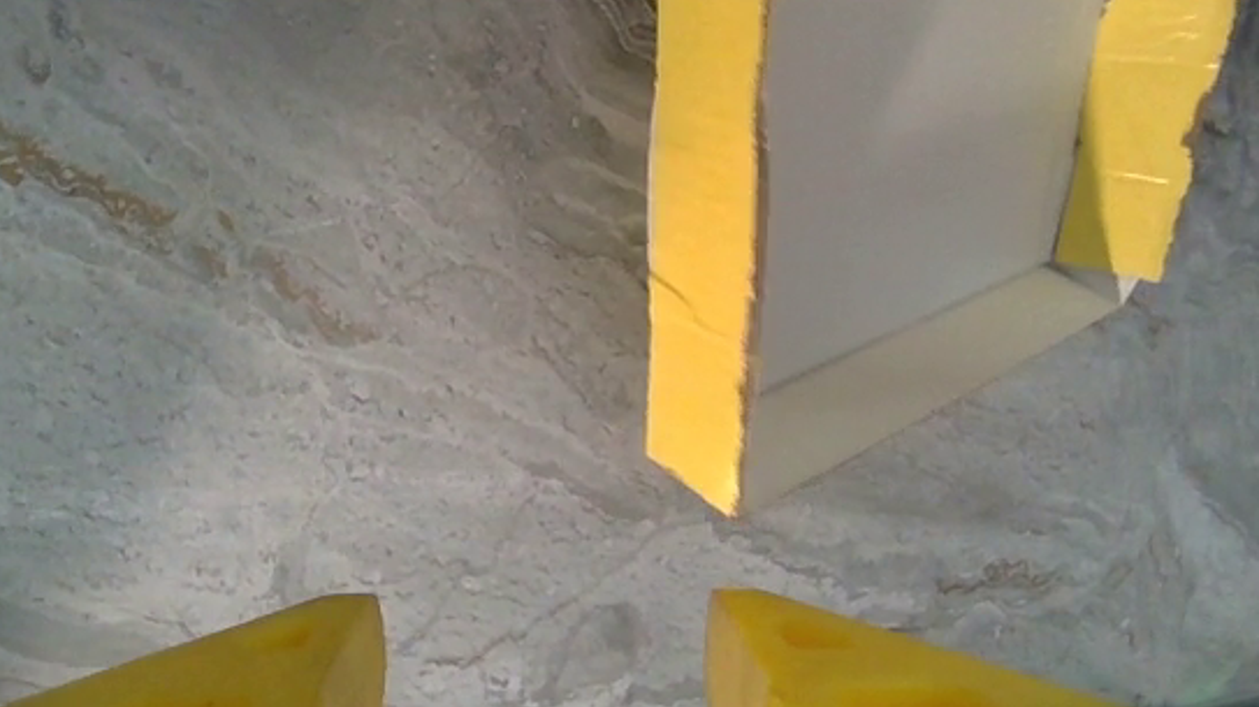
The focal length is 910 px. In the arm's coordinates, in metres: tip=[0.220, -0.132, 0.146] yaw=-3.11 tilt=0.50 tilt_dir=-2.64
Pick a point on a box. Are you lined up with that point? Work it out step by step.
Box: pixel (912, 93)
Spot straight below the gripper: (285, 335)
Gap right in the image ≈ 0.171 m
Gap up in the image ≈ 0.053 m
Image right, in the arm's axes = (cos(yaw), sin(yaw)) = (cos(-3.11), sin(-3.11)) = (-1.000, -0.032)
Image up, in the arm's axes = (-sin(yaw), cos(yaw)) = (0.032, -1.000)
Move = gap right * image right + gap up * image up = 0.171 * (-1.000, -0.032) + 0.053 * (0.032, -1.000) = (-0.169, -0.058) m
Target = tip + move = (0.220, -0.132) + (-0.169, -0.058) = (0.051, -0.190) m
Length of the move = sqrt((-0.169)^2 + (-0.058)^2) = 0.179 m
Lined up (within 0.02 m)? 0.179 >= 0.02, so no
